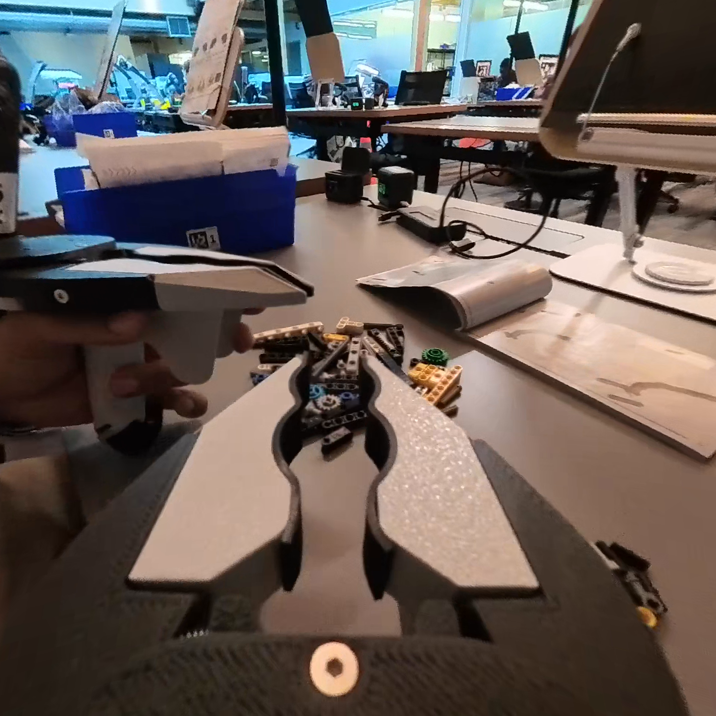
> So how far away from us is point 148,177 in this picture?
Roughly 455 mm from the viewpoint.
> Now determine: point 627,558 or point 547,284, which is farther from the camera?
Point 547,284 sits farther back.
> Is point 453,605 less than 20 mm away from where the picture was taken? Yes or no?
No
